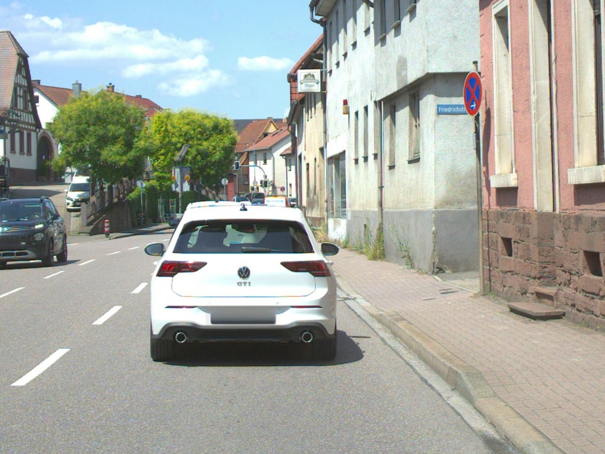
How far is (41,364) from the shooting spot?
14.1 meters

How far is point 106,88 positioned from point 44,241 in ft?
148

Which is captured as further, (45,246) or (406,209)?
(45,246)

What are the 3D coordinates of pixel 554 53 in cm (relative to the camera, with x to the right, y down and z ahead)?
(282, -192, 1717)

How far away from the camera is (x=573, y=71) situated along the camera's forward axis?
1583cm

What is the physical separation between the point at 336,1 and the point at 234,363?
31722 mm

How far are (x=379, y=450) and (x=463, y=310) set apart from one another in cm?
890

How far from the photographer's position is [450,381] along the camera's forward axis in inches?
505

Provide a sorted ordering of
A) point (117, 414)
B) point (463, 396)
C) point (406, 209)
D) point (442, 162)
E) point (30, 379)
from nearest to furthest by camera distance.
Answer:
point (117, 414) < point (463, 396) < point (30, 379) < point (442, 162) < point (406, 209)

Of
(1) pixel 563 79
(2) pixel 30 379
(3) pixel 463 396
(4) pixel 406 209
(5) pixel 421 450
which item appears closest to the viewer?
(5) pixel 421 450

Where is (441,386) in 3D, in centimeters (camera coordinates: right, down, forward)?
(113, 129, 1252)

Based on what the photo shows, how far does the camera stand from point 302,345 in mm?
13857

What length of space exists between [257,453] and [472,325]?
7.33 m

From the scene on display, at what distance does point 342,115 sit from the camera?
4674cm

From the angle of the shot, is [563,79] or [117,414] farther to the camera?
[563,79]

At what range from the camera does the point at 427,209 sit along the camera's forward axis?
27.6 m

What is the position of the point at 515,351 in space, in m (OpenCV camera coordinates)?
(1.88, 1.09, 13.56)

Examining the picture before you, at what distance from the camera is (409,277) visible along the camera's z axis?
25748mm

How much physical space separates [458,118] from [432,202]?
7.17ft

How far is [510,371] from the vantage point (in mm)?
12041

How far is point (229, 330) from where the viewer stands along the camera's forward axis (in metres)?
13.4

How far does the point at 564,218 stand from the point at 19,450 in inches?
363
